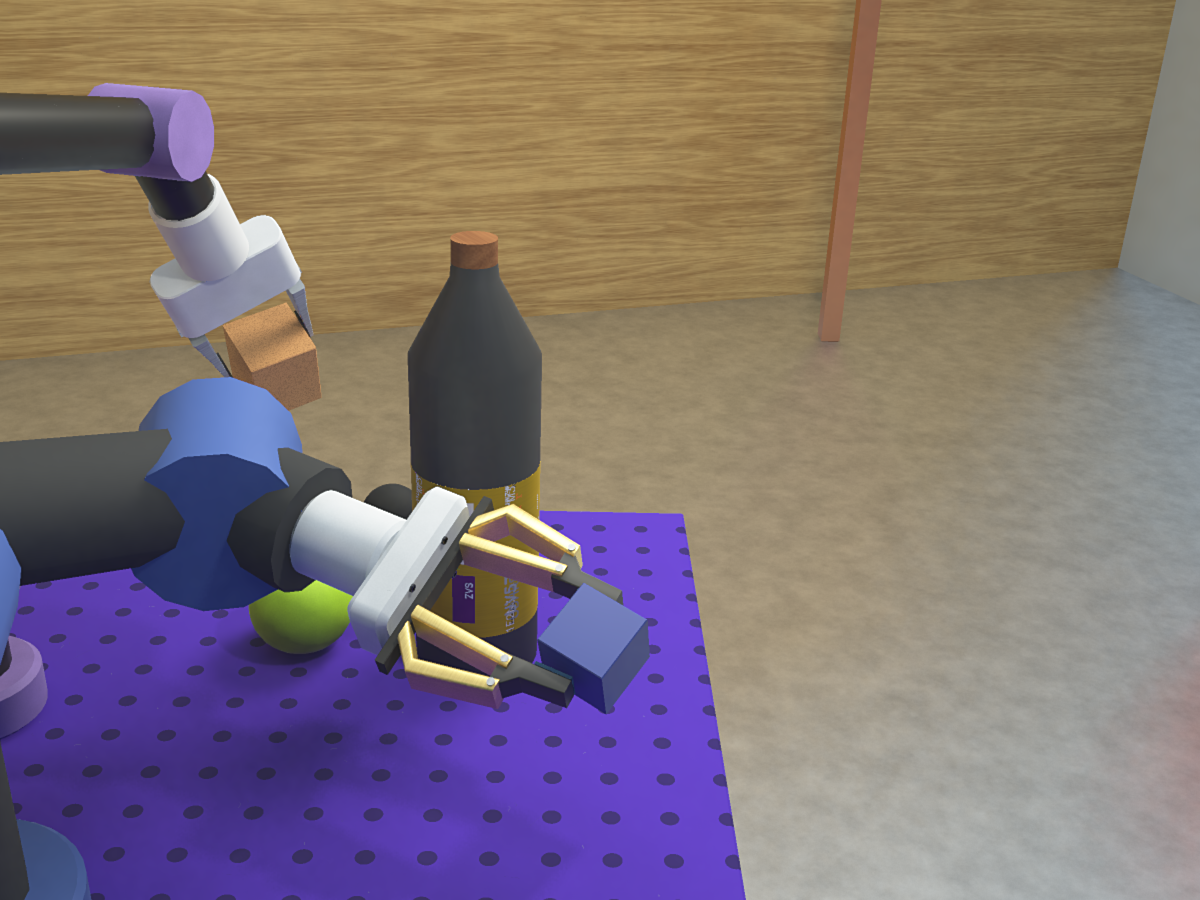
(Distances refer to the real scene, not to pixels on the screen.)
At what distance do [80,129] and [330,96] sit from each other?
8.549ft

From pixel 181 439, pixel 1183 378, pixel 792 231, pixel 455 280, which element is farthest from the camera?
pixel 792 231

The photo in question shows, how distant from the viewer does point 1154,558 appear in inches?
103.49

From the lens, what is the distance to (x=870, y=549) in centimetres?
262.0

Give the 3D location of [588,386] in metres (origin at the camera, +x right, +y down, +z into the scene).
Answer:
(-0.030, -0.163, 3.326)

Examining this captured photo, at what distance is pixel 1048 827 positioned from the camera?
1900 mm

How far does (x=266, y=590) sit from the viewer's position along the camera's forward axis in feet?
2.46

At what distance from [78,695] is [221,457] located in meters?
0.28

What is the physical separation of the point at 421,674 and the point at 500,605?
0.685ft

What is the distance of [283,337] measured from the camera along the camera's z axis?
119.0cm

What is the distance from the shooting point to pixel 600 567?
1.06 m

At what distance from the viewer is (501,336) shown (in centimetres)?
81.7

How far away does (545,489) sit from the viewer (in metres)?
2.80

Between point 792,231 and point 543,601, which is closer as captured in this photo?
point 543,601

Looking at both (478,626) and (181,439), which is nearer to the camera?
(181,439)

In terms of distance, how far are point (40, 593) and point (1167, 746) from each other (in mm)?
1764

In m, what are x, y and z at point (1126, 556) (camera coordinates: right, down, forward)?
(1.069, 0.216, 2.632)
